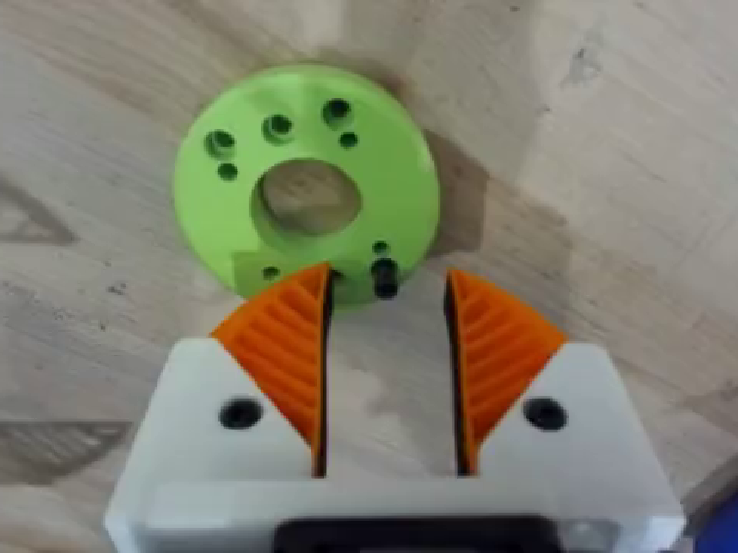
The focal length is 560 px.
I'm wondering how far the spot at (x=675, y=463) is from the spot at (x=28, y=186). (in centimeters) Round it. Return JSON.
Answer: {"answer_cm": 32}
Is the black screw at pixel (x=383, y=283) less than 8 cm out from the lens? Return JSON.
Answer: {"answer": false}
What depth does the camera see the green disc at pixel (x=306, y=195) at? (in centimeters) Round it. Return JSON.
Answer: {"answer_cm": 20}
